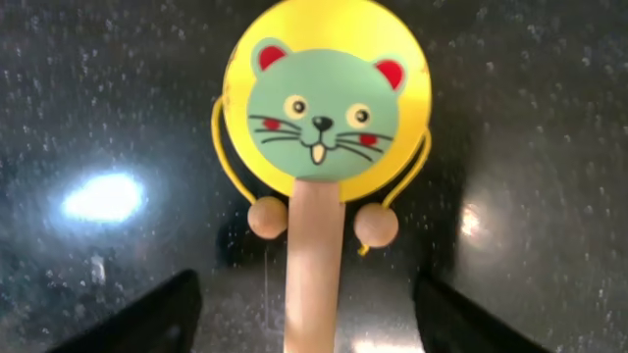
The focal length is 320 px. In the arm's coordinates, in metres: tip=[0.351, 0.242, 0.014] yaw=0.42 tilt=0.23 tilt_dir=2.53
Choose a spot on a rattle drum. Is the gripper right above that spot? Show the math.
Rattle drum: at (324, 103)
Where the gripper would land: (313, 278)
Offset right in the picture ~ 0.003 m
Offset up in the picture ~ 0.052 m
Picture right, in the arm's axes = (cos(yaw), sin(yaw)) = (cos(0.42), sin(0.42)) = (0.913, 0.408)
Picture up, in the arm's axes = (-sin(yaw), cos(yaw)) = (-0.408, 0.913)
Move = offset right * picture right + offset up * picture up = 0.003 * (0.913, 0.408) + 0.052 * (-0.408, 0.913) = (-0.018, 0.049) m
Target = tip + move = (0.351, 0.242) + (-0.018, 0.049) = (0.333, 0.291) m
Length of the move = sqrt((-0.018)**2 + 0.049**2) = 0.052 m
Lined up (within 0.02 m)? 0.052 >= 0.02, so no
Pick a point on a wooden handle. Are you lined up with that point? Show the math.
Wooden handle: at (309, 265)
Where the gripper would land: (313, 278)
Offset right in the picture ~ 0.000 m
Offset up in the picture ~ 0.013 m
Picture right, in the arm's axes = (cos(yaw), sin(yaw)) = (cos(0.42), sin(0.42)) = (0.913, 0.408)
Picture up, in the arm's axes = (-sin(yaw), cos(yaw)) = (-0.408, 0.913)
Move = offset right * picture right + offset up * picture up = 0.000 * (0.913, 0.408) + 0.013 * (-0.408, 0.913) = (-0.005, 0.012) m
Target = tip + move = (0.351, 0.242) + (-0.005, 0.012) = (0.346, 0.254) m
Length of the move = sqrt((-0.005)**2 + 0.012**2) = 0.013 m
Lined up (within 0.02 m)? 0.013 < 0.02, so yes
